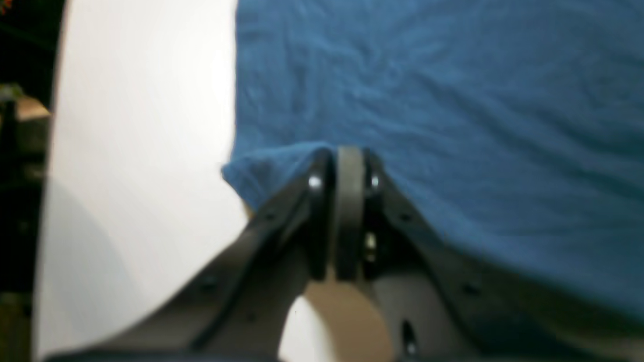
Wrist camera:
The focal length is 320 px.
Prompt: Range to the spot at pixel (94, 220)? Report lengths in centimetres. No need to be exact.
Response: approximately 29 cm

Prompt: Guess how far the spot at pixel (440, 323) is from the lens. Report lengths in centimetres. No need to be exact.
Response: approximately 6 cm

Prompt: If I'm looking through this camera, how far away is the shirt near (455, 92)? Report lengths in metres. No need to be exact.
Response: approximately 0.23 m

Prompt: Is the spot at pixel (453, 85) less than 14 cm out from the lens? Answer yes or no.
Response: no

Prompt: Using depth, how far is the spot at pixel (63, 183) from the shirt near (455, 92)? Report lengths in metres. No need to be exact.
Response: approximately 0.36 m

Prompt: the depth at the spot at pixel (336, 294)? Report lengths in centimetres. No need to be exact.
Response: approximately 22 cm

